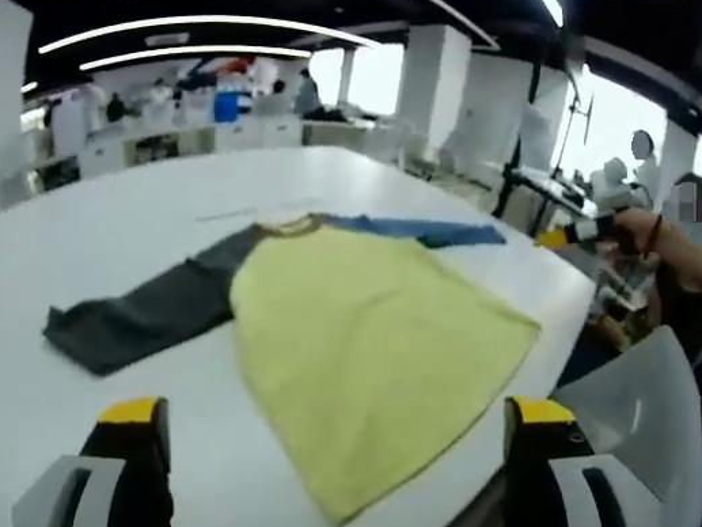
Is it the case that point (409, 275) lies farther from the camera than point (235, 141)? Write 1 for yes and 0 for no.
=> 0
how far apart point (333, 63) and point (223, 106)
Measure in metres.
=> roughly 4.5 m
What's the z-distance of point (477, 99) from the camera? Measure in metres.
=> roughly 4.2 m
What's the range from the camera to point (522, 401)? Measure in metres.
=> roughly 0.1 m
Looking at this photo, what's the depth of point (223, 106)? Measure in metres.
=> roughly 2.0 m
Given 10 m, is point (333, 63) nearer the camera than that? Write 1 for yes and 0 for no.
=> 1
